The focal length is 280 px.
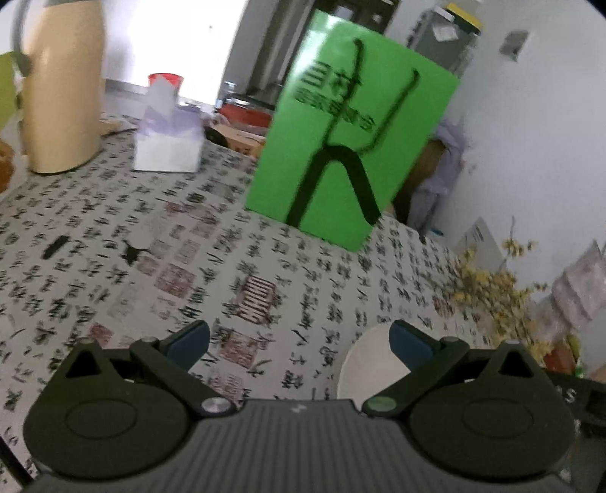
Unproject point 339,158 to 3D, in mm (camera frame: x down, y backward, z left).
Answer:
(-113, -325, -47)

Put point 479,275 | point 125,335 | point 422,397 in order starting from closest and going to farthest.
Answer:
point 422,397
point 125,335
point 479,275

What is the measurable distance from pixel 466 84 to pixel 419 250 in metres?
2.483

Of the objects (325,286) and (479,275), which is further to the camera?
(479,275)

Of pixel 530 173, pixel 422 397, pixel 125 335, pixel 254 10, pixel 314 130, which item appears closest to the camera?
pixel 422 397

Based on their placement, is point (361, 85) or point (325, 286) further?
point (325, 286)

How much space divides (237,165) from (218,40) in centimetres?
236.0

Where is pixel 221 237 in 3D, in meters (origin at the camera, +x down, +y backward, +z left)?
(-0.018, -0.335, 0.095)

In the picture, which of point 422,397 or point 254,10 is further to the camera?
point 254,10

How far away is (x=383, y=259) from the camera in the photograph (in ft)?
1.392

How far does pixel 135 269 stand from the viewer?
26.0cm

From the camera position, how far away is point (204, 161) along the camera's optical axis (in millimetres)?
436

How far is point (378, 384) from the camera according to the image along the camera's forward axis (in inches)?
10.58

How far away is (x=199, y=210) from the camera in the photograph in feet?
1.158

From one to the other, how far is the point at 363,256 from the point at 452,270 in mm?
213

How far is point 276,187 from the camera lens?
364 mm

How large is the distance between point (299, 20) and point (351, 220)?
444.7 cm

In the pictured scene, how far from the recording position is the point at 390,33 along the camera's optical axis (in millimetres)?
3220

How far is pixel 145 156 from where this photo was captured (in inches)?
13.70

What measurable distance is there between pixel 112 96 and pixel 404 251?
312.5 centimetres

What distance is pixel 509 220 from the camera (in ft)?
3.646

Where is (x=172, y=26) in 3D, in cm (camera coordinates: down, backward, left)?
(-212.9, -182.4, 119.9)

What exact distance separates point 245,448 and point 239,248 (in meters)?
0.299
